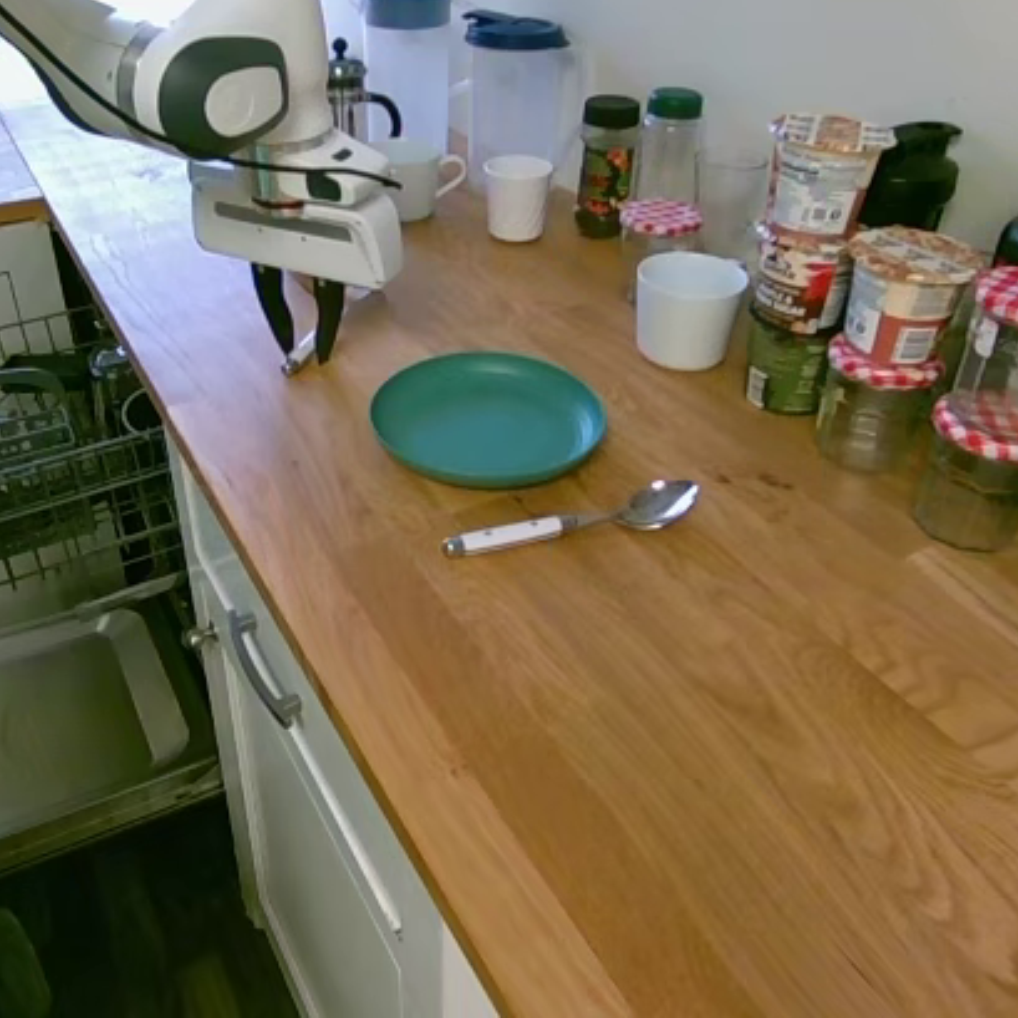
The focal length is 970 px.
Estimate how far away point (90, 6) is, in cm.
71.1
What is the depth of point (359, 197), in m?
0.763
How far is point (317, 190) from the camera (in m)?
0.768
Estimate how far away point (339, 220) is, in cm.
78.6
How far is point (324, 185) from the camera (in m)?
0.762
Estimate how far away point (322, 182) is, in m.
0.761
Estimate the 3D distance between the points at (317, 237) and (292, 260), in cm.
3.9
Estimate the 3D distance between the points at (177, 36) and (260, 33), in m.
0.062
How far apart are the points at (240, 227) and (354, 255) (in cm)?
11.8
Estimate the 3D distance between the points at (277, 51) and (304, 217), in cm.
14.8
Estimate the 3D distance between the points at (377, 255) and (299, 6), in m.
0.194
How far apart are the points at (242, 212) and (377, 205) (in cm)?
13.2
